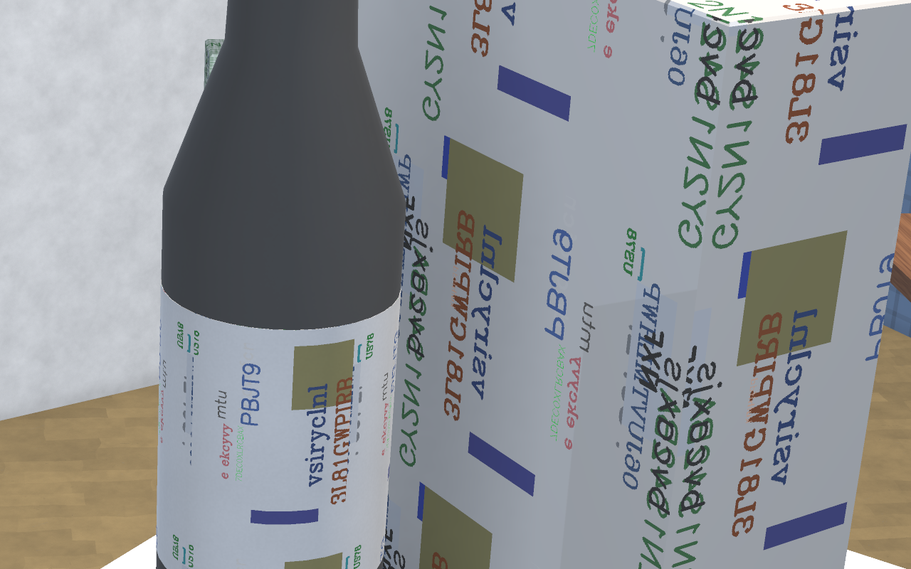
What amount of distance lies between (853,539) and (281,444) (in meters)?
3.141

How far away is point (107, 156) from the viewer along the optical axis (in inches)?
144.71

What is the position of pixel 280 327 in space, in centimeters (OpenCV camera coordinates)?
(-4.2, 1.0, 49.3)

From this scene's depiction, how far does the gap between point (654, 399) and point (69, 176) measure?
10.656 ft

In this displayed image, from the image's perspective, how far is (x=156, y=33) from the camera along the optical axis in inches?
143.75

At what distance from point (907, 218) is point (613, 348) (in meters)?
0.531

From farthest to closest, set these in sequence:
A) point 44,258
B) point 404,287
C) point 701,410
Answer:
point 44,258
point 404,287
point 701,410

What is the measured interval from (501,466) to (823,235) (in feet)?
0.358

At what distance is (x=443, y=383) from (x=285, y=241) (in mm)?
87

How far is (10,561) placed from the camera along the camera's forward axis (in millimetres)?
3272

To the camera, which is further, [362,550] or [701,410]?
[362,550]

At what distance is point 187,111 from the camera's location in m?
3.746

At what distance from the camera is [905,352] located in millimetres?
4312

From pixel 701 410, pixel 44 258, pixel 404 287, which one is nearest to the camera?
pixel 701 410

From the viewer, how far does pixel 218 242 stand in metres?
0.488

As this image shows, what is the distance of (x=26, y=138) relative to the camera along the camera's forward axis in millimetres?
3564

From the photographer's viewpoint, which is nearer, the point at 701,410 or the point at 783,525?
the point at 701,410

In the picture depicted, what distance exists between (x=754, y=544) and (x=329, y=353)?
0.114 m

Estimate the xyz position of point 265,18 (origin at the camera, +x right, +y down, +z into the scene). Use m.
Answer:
(-0.044, -0.062, 0.480)

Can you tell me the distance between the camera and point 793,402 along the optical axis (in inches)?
19.64

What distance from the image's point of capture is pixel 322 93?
48.5 cm

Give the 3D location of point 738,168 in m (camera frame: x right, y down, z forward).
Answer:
(0.063, -0.026, 0.459)
